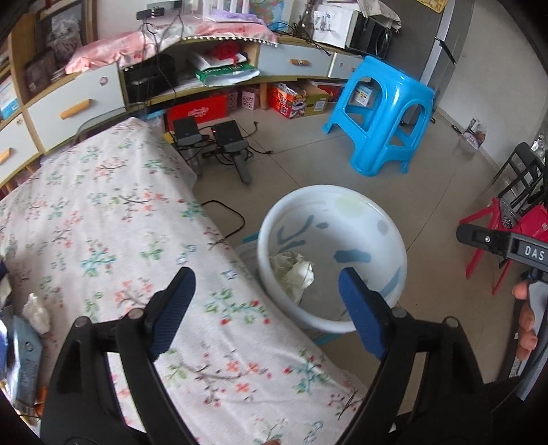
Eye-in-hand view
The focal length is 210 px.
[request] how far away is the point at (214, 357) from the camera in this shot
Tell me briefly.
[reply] Estimated at 13.5 centimeters.
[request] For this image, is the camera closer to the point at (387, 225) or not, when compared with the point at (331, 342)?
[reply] Yes
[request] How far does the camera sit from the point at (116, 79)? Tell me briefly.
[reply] About 43.8 centimeters.
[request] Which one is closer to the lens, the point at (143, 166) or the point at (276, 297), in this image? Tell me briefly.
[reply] The point at (276, 297) is closer to the camera.
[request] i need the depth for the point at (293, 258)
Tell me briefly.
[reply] Roughly 27.9 centimeters from the viewpoint.
